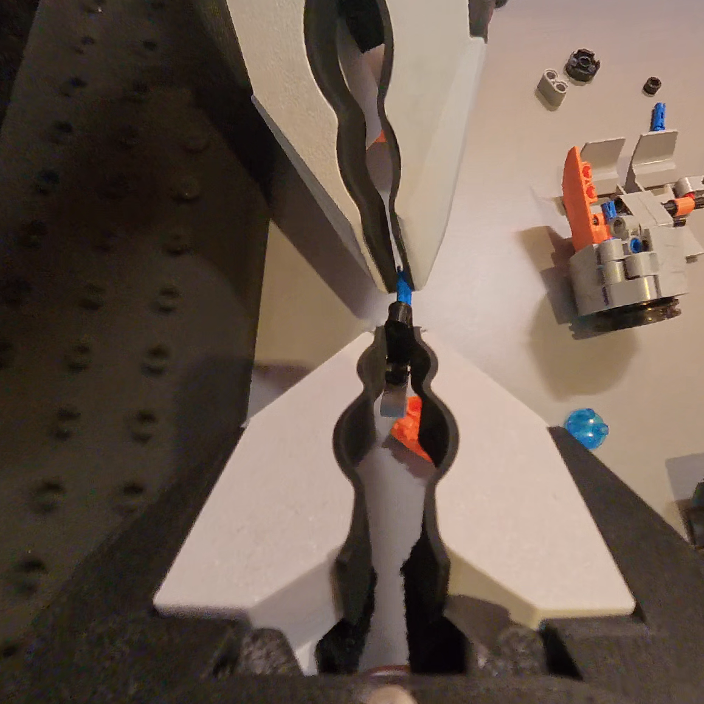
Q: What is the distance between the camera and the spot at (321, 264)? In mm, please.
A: 205 mm
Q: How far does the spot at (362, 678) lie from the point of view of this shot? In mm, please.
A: 51 mm
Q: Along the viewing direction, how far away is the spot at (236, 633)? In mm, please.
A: 60 mm
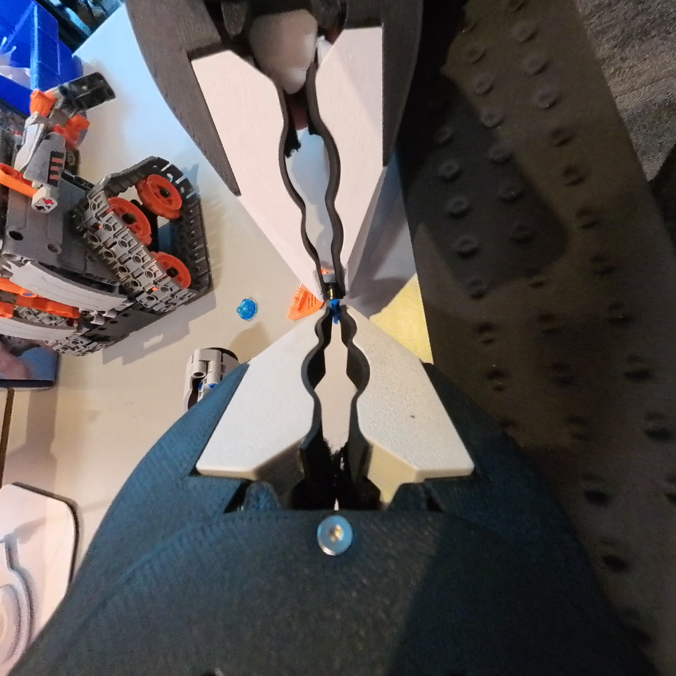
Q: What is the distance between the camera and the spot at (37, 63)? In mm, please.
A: 356 mm
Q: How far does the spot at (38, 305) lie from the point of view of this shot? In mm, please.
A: 203 mm
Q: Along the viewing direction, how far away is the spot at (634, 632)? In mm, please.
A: 97 mm
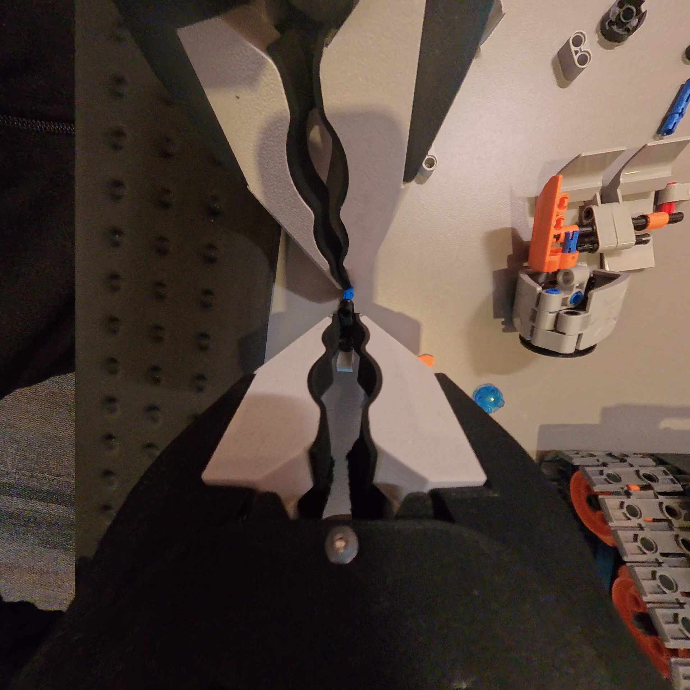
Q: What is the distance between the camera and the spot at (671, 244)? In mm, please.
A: 149 mm
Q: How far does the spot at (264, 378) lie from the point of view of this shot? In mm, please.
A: 91 mm
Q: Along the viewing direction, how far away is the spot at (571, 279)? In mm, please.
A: 113 mm
